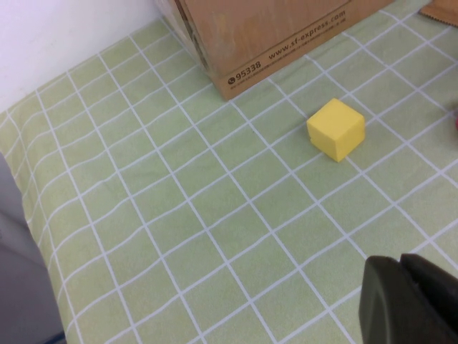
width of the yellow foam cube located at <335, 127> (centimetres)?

4.8cm

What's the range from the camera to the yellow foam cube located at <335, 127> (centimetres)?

38.1cm

